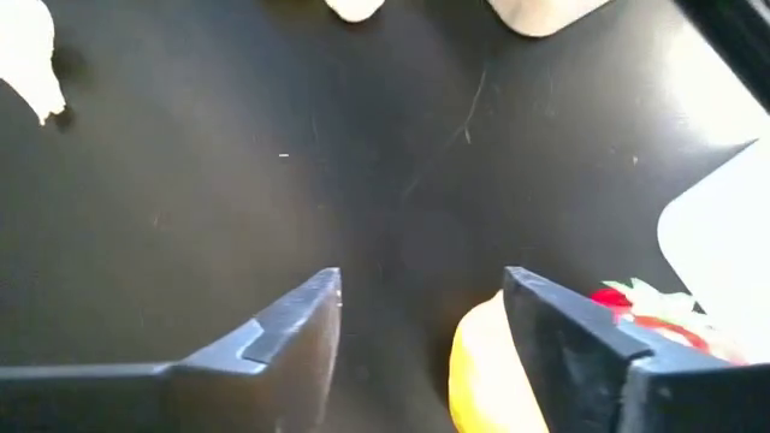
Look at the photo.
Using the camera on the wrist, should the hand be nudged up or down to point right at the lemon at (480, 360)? Down, in the camera frame.
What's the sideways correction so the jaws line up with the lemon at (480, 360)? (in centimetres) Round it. About 3 cm to the right, I think.
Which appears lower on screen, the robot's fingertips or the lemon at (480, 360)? In the shot, the lemon at (480, 360) appears lower than the robot's fingertips.
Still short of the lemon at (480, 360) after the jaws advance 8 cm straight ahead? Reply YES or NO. NO
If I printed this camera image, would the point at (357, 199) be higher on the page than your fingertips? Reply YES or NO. YES.
